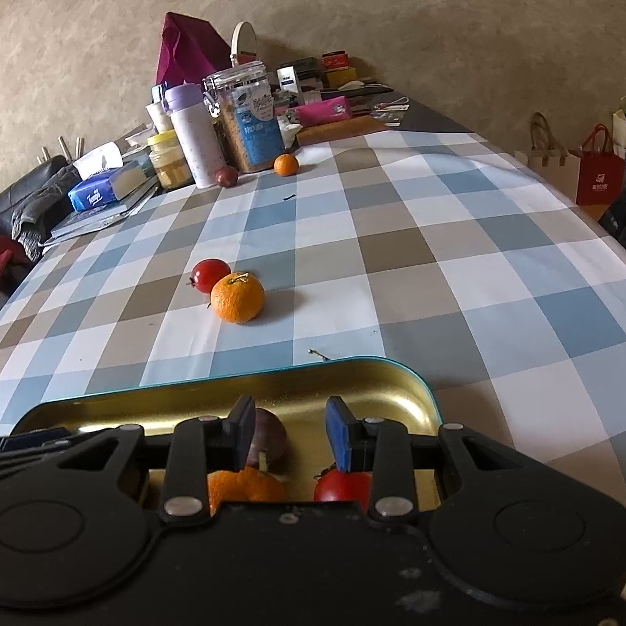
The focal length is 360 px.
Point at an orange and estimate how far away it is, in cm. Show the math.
Position in the image: (237, 296)
Opposite edges: (216, 313), (259, 282)
Apparent size = √((259 - 216)² + (313 - 282)²) = 53 px
Real size ≈ 4.2 cm
Distance = focal length × real size / apparent size = 360 × 4.2 / 53 = 28.5 cm
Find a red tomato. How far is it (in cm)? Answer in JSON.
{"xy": [336, 485], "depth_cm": 13.6}
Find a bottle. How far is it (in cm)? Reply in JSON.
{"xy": [191, 120], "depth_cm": 50.9}
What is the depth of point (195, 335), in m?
0.296
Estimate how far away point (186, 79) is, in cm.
83.8
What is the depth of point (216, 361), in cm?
26.7
